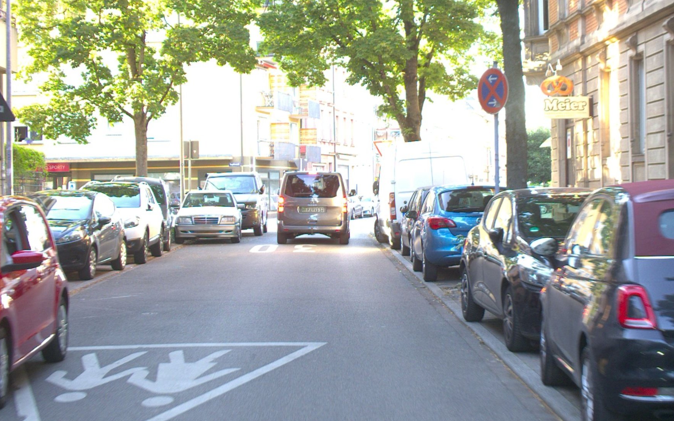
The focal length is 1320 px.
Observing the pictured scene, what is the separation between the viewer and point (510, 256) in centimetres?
1207

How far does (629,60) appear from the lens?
2800 centimetres

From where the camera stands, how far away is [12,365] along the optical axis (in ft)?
29.9

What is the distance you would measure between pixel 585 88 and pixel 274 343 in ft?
69.2

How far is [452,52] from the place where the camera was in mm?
37079

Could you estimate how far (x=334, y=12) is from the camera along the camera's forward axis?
32773 mm

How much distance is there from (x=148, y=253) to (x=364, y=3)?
979 centimetres

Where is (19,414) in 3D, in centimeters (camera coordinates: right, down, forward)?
(-215, 137, 891)

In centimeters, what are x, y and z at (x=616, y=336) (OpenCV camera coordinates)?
(151, 68, 715)

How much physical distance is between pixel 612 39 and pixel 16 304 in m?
21.9

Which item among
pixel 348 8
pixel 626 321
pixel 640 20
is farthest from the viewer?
pixel 348 8

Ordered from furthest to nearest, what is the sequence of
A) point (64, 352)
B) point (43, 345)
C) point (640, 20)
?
1. point (640, 20)
2. point (64, 352)
3. point (43, 345)

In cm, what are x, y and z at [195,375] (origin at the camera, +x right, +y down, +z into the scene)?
(-114, 132, 1060)

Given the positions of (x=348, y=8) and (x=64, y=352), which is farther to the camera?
(x=348, y=8)

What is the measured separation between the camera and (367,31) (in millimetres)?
37422

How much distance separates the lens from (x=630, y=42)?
27.7 meters

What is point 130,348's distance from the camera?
12333 millimetres

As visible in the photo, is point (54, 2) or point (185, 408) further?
point (54, 2)

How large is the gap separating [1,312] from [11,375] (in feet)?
1.67

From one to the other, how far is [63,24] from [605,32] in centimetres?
1709

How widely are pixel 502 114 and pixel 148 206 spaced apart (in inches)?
514

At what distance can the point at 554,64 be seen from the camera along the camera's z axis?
120ft

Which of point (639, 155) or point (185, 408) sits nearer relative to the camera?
point (185, 408)
